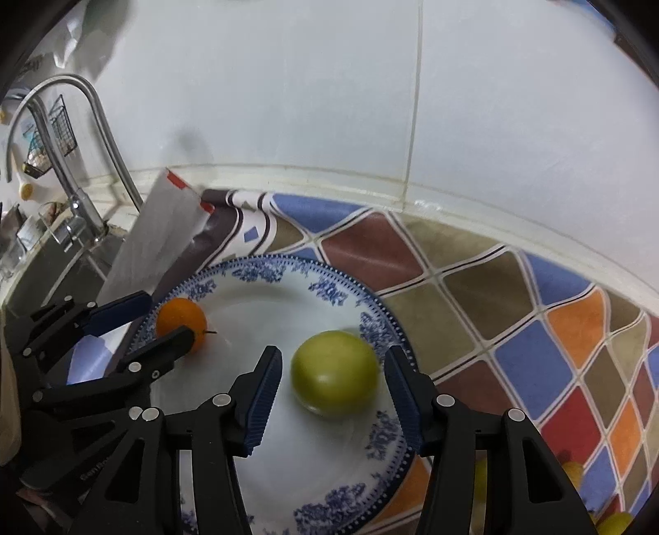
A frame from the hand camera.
the spot at pixel (x=433, y=220) camera depth: 0.177 meters.
depth at the spot at pixel (x=293, y=298): 0.185 meters.
camera-to-spot at pixel (x=394, y=126) distance: 0.151 meters.
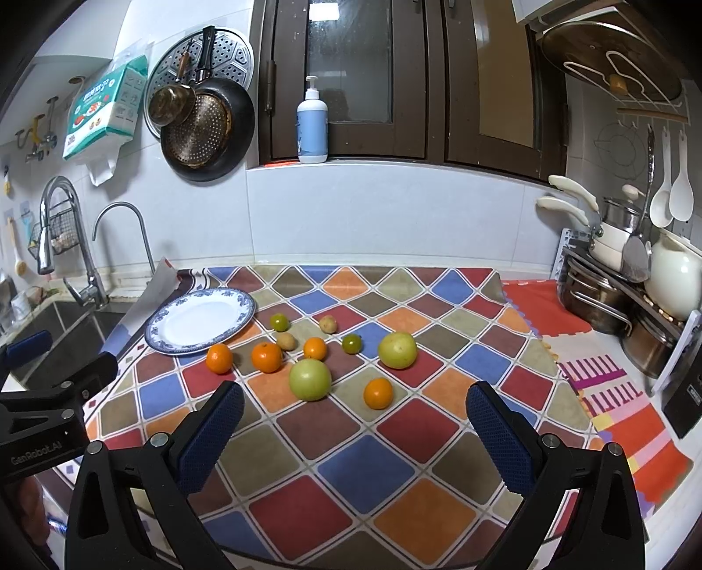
the spot at pixel (x=363, y=382) camera depth: 0.323 meters.
depth at the spot at pixel (x=484, y=364): 0.345 meters.
camera-to-spot at pixel (x=201, y=119) distance: 0.359 meters.
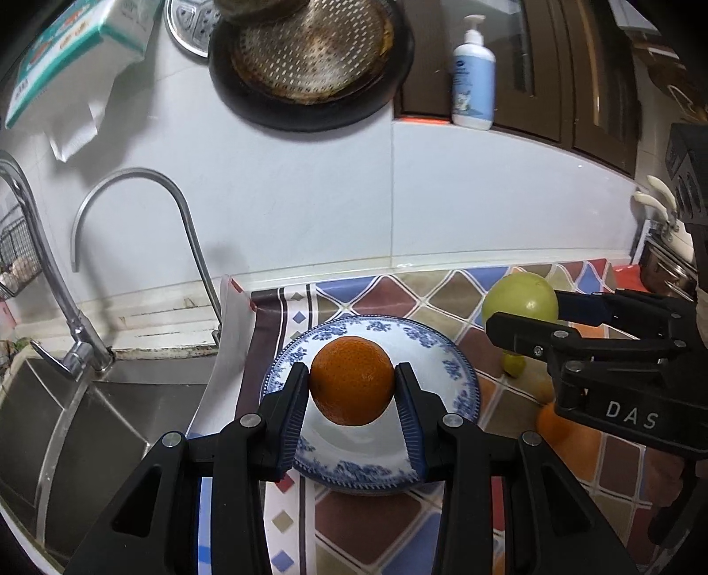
the spot at pixel (x=475, y=94) camera depth: 0.253 meters.
depth at the spot at pixel (x=529, y=195): 0.335 meters.
camera-to-spot at pixel (x=360, y=378) distance: 0.101 meters.
